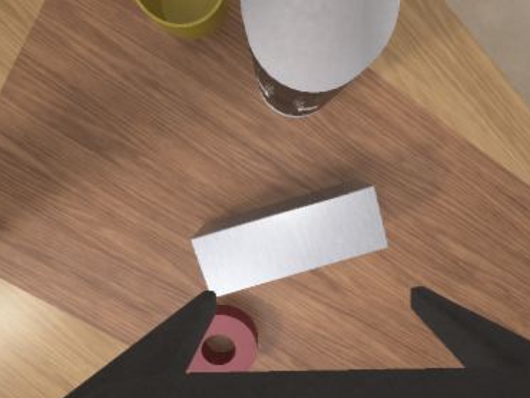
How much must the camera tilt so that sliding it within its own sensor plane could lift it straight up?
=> 81°
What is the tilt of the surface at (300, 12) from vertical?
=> 27°
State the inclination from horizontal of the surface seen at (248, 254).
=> 0°
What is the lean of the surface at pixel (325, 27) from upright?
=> 27°
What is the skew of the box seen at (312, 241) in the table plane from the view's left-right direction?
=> 17°
